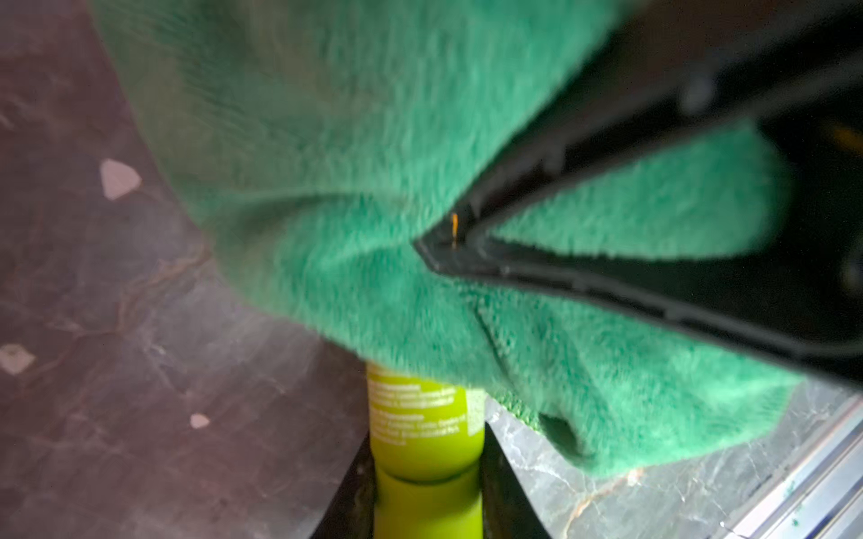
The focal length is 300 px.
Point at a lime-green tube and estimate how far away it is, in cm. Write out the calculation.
Location: (427, 418)
Opposite edges: (372, 451), (481, 451)
Apparent size = 481 − 372 = 109 px
Actual size ≈ 2.8 cm
Distance = focal length × actual size / apparent size = 300 × 2.8 / 109 = 7.7 cm
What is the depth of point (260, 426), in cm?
8.9
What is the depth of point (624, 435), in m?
0.070
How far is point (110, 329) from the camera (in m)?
0.078
